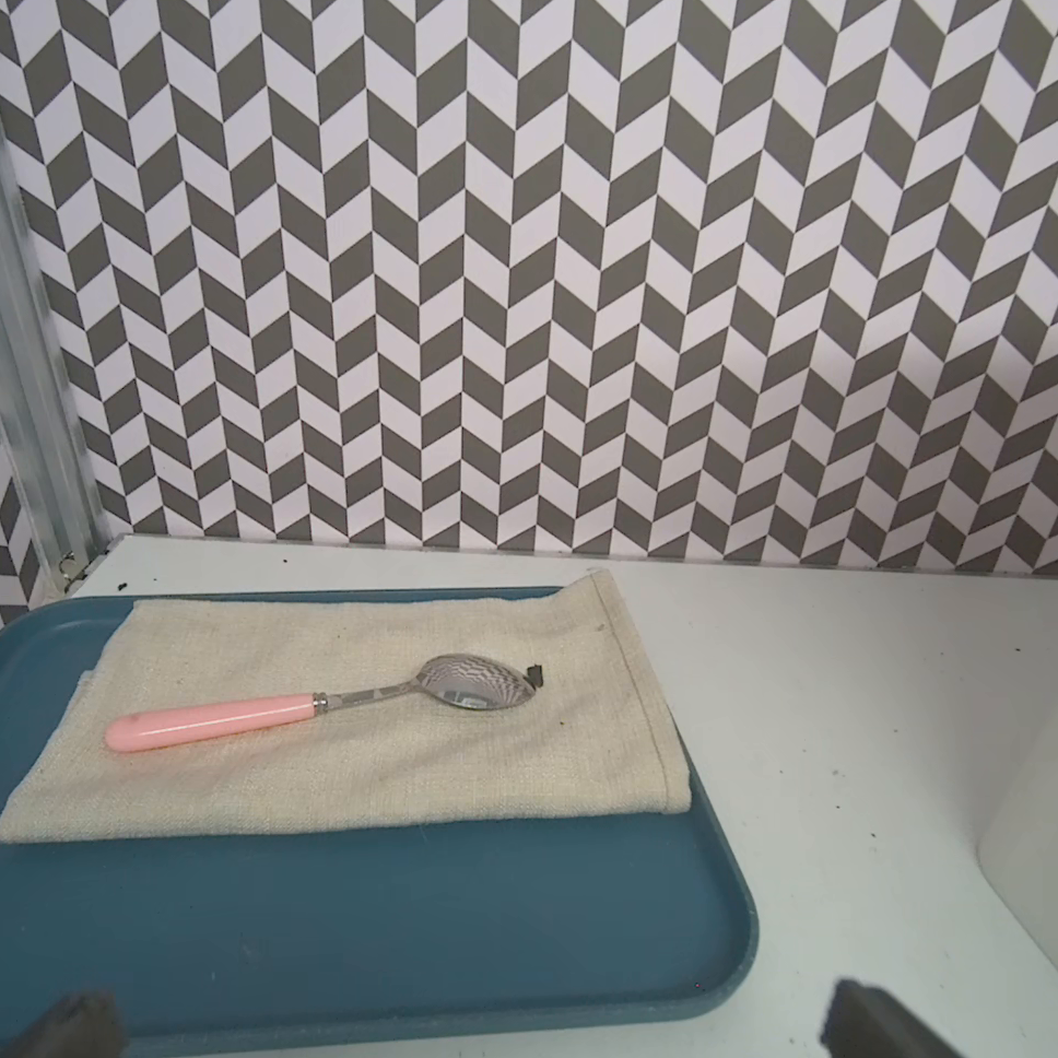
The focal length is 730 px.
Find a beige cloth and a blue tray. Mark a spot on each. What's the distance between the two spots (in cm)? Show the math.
Beige cloth: pixel (578, 754), depth: about 29.4 cm
Blue tray: pixel (250, 941), depth: about 24.5 cm
Gap across the image: about 12.8 cm
Depth gap = 29.4 - 24.5 = 4.9 cm
Total distance = sqrt(gap across the image^2 + depth gap^2) = sqrt(12.8^2 + 4.9^2) = 13.7 cm
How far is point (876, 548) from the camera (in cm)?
50.4
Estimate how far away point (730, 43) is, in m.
0.37
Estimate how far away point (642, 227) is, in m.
0.42
